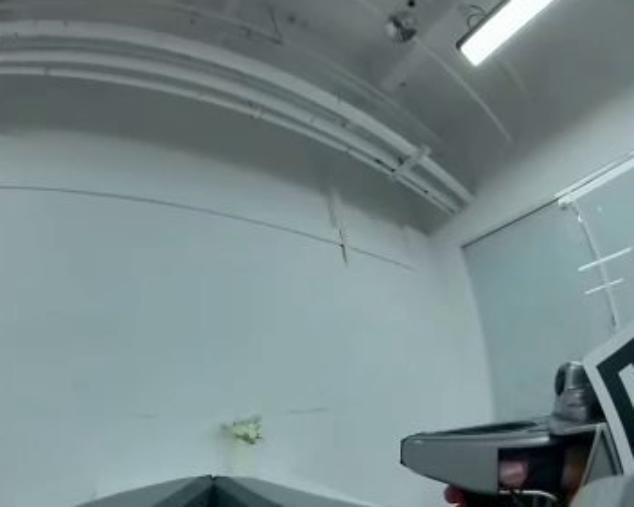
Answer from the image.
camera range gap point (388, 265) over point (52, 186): 1.4 metres
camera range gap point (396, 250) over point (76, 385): 1.9 metres
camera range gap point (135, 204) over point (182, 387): 0.3 metres
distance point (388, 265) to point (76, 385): 2.3 metres
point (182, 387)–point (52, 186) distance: 1.3 metres
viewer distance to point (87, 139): 1.3 metres
